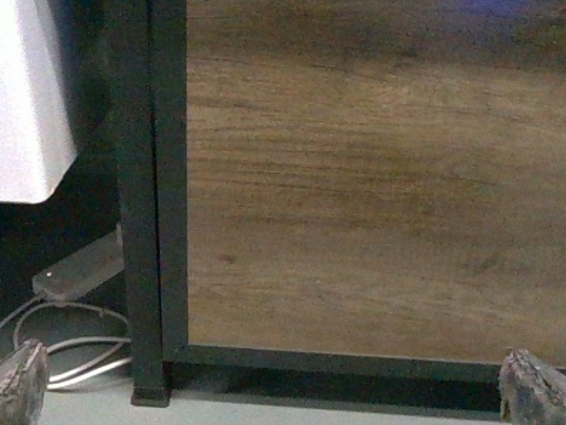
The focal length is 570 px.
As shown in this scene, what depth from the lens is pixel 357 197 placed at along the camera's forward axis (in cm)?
55.0

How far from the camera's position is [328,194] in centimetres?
54.9

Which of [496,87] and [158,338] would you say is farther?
[158,338]

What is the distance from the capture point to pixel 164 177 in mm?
539

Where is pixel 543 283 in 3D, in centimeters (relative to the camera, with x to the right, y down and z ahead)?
(26.5, 7.3, 60.5)

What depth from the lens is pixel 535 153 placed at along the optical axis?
1.739 feet

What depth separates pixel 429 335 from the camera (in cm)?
64.4

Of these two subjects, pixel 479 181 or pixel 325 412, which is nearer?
pixel 479 181

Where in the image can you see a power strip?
[76, 280]

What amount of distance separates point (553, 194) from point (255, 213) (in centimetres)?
27.6

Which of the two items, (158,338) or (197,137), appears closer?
(197,137)

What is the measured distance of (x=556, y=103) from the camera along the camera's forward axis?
508mm

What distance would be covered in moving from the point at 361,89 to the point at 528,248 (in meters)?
0.24

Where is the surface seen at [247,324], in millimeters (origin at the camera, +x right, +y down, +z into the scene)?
(-41, 128, 645)

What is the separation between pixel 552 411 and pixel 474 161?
46.8cm

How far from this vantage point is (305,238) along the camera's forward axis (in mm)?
576

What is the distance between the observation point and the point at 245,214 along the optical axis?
0.56 metres

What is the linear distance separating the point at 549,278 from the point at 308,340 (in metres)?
0.26
